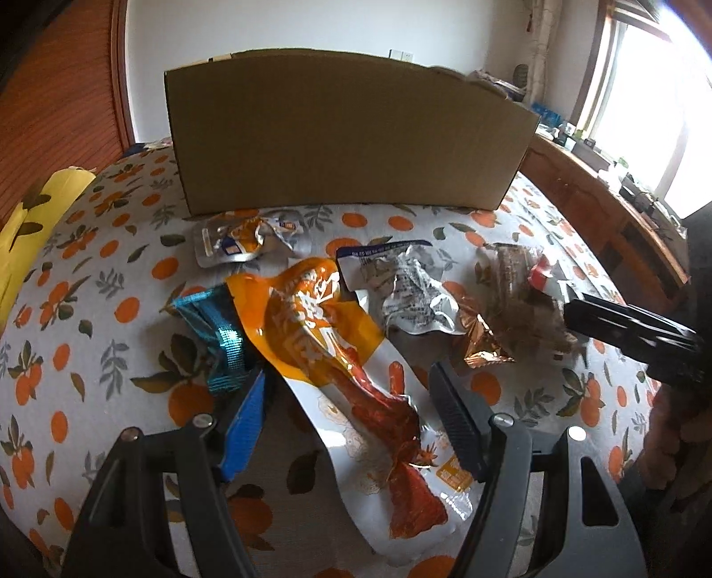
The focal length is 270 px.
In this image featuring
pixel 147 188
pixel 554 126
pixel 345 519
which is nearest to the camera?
pixel 345 519

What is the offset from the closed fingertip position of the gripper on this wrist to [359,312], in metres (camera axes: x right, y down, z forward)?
(0.003, -0.026, 0.007)

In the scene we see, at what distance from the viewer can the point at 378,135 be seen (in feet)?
0.560

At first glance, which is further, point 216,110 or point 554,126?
point 554,126

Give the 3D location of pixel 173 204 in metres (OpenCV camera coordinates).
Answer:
(-0.161, -0.081, 0.196)

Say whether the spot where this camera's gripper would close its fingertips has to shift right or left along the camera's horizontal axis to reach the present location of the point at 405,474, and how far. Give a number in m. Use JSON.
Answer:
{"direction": "right", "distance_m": 0.021}

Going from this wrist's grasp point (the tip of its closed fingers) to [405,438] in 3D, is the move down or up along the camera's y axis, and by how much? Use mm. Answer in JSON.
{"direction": "down", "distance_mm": 23}

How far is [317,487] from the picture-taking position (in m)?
0.094

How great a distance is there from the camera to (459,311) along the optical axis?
0.145 m

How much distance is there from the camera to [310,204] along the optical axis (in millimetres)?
213

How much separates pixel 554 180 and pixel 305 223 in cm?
151.8

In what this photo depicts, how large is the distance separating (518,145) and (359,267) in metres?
0.194

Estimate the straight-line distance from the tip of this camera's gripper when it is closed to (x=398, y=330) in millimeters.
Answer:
32

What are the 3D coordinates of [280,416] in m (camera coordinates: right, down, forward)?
(-0.033, 0.055, 0.112)

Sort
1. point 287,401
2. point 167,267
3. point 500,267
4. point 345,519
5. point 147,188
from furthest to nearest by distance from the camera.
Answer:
point 147,188
point 500,267
point 167,267
point 287,401
point 345,519

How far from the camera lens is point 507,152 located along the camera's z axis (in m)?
0.198

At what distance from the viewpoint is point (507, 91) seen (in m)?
1.312

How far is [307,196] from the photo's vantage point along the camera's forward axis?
204 millimetres

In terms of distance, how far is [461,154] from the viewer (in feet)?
0.641

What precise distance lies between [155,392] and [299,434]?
0.077m

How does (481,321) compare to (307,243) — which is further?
(307,243)

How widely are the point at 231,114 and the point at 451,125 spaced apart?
6.22 inches

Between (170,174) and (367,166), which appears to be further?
(170,174)

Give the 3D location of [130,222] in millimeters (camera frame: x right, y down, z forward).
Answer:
(-200, -66, 177)

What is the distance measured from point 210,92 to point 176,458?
183 mm

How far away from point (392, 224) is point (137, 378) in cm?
20.6

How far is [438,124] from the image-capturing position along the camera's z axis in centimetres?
16.9
